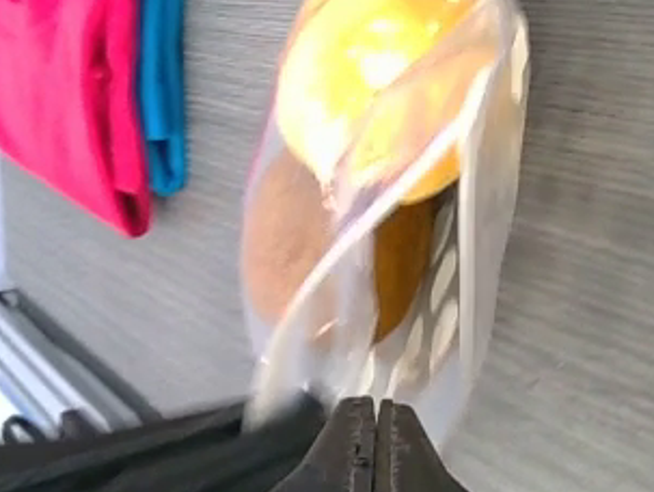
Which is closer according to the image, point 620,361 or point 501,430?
point 620,361

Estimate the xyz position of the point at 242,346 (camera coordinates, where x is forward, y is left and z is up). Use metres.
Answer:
(0.378, 0.037, -0.045)

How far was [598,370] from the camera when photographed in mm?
219

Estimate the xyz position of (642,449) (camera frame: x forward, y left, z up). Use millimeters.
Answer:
(210, -82, -53)

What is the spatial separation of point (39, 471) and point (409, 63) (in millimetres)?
110

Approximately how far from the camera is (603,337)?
0.217 meters

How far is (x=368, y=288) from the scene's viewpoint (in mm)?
170

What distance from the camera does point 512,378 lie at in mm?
245

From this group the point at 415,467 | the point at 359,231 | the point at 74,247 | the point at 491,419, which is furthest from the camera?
the point at 74,247

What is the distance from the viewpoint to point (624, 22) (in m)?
0.204

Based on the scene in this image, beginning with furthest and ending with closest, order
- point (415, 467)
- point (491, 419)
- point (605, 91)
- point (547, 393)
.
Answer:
point (491, 419) → point (547, 393) → point (605, 91) → point (415, 467)

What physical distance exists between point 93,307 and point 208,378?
0.470 feet

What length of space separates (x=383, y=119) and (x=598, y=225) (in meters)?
0.072

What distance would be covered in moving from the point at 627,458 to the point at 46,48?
12.92 inches

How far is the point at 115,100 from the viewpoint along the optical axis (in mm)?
379

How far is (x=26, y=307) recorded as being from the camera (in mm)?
634

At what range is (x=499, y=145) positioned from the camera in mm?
184

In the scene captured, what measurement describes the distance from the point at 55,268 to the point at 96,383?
84 mm

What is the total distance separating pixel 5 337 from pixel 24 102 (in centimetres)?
28.9

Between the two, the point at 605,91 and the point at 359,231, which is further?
the point at 605,91

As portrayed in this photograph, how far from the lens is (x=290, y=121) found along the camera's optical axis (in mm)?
203

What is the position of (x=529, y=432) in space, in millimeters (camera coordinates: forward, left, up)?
(241, -60, -55)
